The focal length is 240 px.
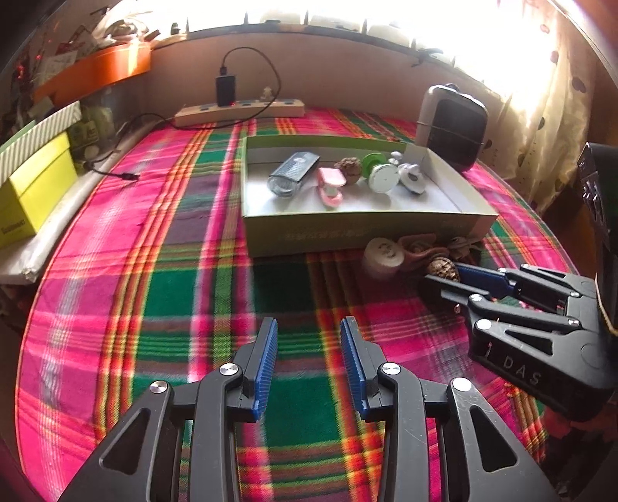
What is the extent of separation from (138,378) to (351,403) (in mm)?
118

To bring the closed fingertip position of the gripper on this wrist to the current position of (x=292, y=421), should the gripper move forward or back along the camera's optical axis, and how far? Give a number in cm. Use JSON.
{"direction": "back", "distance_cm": 3.3}

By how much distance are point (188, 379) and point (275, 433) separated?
0.174 feet

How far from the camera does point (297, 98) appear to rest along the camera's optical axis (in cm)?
46.5

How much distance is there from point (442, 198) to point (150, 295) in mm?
304

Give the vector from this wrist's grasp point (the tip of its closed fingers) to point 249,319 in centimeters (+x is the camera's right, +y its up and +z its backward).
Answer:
(-3.3, 0.2, -0.1)

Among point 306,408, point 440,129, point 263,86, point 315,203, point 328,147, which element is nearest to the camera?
point 306,408

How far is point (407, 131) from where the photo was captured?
44.1 centimetres

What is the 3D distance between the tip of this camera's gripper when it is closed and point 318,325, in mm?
7

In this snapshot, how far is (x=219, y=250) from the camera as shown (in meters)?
0.162

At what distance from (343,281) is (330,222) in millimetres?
40

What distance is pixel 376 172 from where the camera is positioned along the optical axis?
0.688 ft

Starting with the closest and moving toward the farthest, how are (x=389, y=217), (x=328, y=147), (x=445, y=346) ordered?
(x=445, y=346)
(x=389, y=217)
(x=328, y=147)

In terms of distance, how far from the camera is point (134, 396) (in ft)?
0.292

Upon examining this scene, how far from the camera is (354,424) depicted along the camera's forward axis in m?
0.097

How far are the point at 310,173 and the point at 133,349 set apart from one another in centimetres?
21.5

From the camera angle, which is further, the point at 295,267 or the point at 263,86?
the point at 263,86

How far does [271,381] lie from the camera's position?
0.110 m

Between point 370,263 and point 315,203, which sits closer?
point 370,263

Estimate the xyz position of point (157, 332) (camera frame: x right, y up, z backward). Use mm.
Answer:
(-90, -42, -117)

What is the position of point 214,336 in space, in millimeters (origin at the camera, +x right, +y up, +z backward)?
(-53, -42, -122)

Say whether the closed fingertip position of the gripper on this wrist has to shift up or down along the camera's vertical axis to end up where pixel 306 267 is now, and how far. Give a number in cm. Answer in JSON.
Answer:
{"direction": "up", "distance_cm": 3.1}

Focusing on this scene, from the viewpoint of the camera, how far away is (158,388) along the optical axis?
0.061 m

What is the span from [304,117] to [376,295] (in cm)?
40.2

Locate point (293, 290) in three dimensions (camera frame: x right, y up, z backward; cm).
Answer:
(-0.9, -1.7, -14.8)

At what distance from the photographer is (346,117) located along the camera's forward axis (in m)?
0.442

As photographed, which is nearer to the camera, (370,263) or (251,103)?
(370,263)
